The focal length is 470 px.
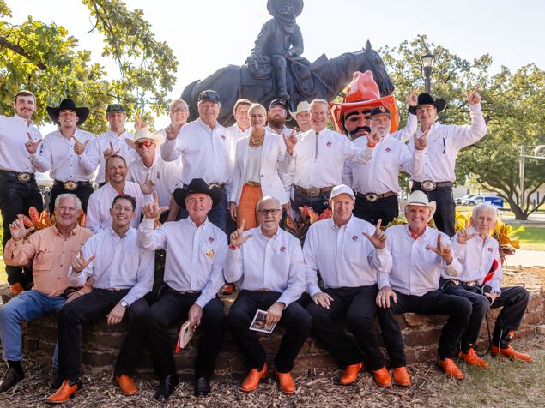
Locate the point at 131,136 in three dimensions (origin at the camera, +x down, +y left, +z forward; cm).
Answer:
(-86, 181, 592)

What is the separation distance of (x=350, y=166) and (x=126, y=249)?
2.77m

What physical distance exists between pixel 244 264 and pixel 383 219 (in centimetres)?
195

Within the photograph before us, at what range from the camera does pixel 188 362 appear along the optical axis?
404 cm

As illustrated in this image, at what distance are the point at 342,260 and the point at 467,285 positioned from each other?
1337 mm

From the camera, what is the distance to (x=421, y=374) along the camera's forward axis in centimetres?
413

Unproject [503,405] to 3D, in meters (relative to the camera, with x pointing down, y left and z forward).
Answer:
(1.53, -1.76, 3.63)

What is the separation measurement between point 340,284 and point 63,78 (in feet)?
16.3

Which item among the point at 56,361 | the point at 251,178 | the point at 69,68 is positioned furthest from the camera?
the point at 69,68

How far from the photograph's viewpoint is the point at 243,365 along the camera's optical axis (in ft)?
13.5

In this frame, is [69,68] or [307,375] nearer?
[307,375]

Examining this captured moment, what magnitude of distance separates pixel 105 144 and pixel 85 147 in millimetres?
536

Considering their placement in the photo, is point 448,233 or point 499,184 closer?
point 448,233

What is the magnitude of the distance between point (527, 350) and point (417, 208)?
1.99m

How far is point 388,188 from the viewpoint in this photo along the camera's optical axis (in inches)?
207

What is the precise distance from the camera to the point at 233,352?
4094 mm

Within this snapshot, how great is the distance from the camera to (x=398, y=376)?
3.92 metres

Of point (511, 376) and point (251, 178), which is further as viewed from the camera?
point (251, 178)

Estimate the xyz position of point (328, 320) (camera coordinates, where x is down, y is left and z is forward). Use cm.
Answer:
(99, -47, 401)

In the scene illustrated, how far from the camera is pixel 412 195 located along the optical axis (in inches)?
174

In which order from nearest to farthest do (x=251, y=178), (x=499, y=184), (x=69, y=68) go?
(x=251, y=178) < (x=69, y=68) < (x=499, y=184)

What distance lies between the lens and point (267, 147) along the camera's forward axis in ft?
16.8

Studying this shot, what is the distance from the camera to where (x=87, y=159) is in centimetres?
525
